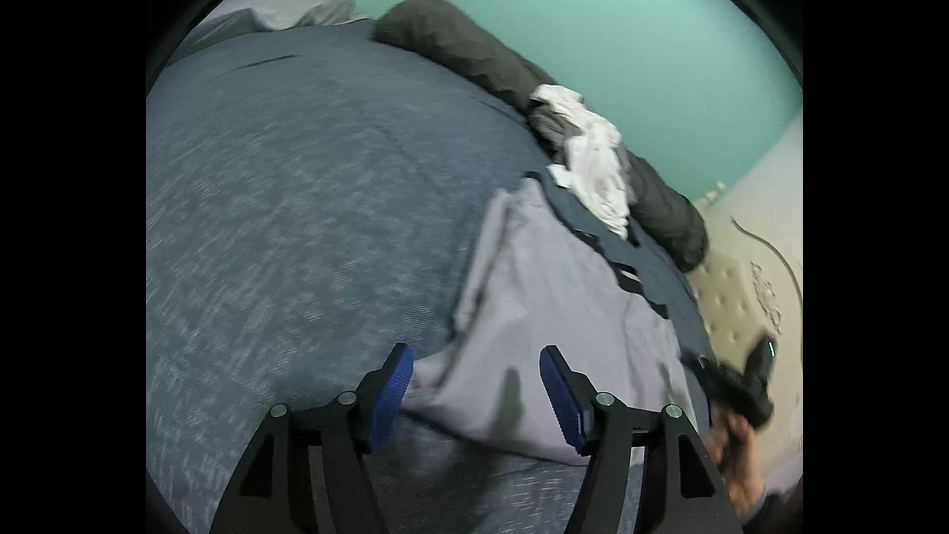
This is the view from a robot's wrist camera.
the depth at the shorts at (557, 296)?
The shorts at (557, 296) sits about 21.0 centimeters away.
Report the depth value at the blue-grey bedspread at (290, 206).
It's 14.7 centimeters away.
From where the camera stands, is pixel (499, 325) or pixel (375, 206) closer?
It looks like pixel (499, 325) is nearer.
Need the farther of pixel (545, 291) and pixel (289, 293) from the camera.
It's pixel (545, 291).
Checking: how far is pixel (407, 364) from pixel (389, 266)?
~9.4 centimeters
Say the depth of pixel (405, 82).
Estimated at 40.0 centimeters.
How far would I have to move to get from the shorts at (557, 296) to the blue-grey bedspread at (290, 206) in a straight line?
Around 23.1 centimeters, point to point.
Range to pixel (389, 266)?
It's roughly 17.8 centimeters from the lens.
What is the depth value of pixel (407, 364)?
Depth: 10.3 centimeters.
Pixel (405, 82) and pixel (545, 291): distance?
Straight line: 51.5 centimeters.
